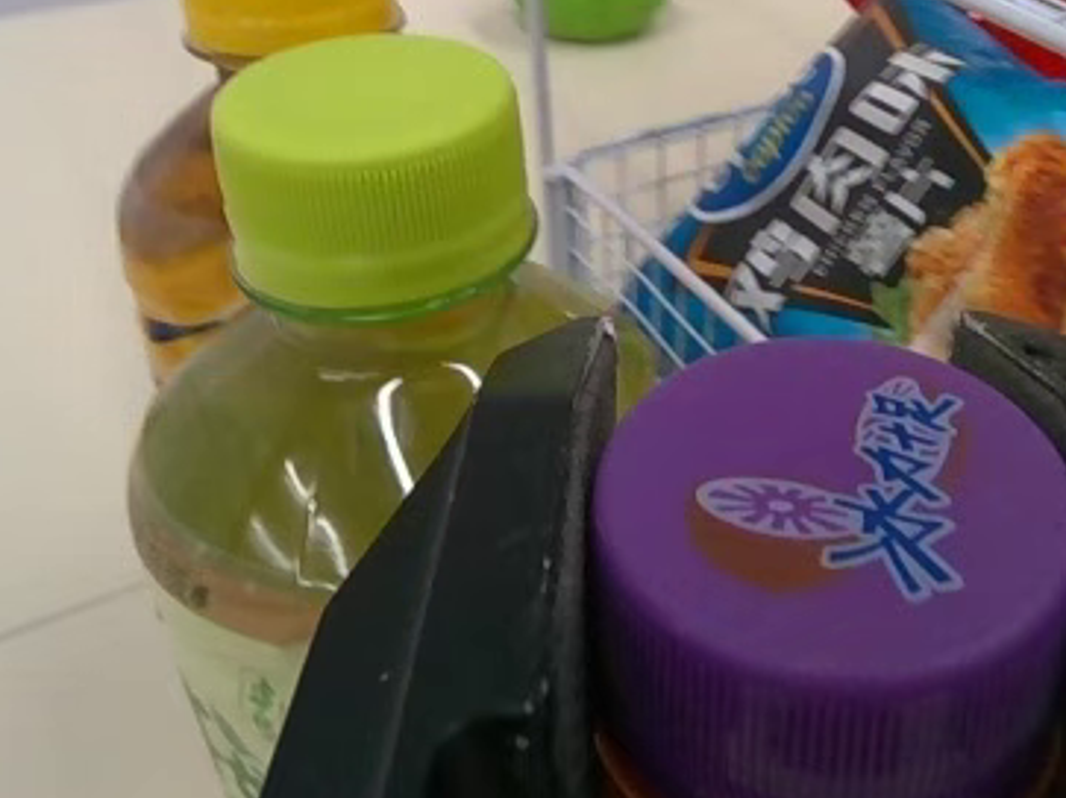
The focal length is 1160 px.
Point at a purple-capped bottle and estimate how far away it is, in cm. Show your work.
Location: (838, 526)
Endpoints: (600, 642), (1064, 642)
Size in pixels = 1064 − 600 = 464 px
Real size ≈ 2.6 cm
Distance = focal length × real size ÷ size in pixels = 1160 × 2.6 ÷ 464 = 6.5 cm
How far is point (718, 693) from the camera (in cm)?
6.2
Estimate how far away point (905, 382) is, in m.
0.081
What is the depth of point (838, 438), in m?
0.076
